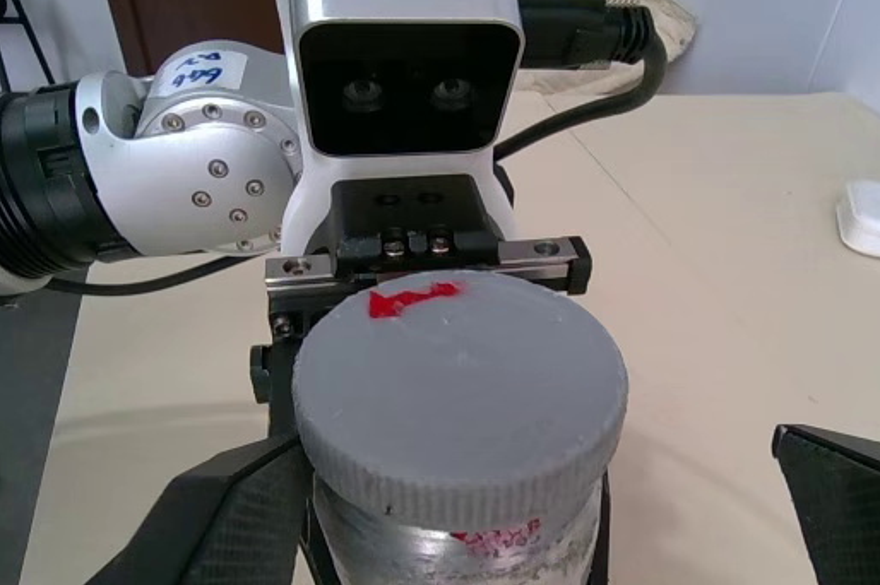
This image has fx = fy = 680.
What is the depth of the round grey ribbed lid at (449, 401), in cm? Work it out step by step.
Real size ≈ 4.5 cm
Opposite edges: (295, 401), (625, 401)
Size in the image = 625 − 295 = 330 px
Depth = focal length × real size / size in the image = 680 × 4.5 / 330 = 9.3 cm
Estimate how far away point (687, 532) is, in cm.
30.7
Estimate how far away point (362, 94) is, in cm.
13.3
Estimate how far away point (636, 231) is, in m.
0.51
